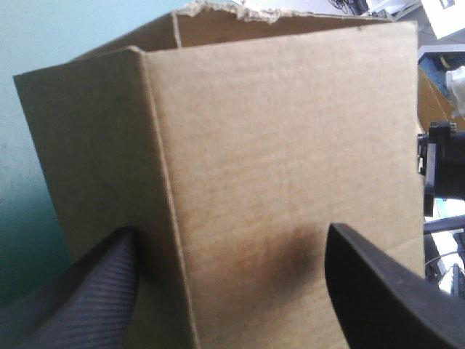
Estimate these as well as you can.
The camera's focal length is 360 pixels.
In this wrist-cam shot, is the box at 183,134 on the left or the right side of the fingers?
The answer is left.
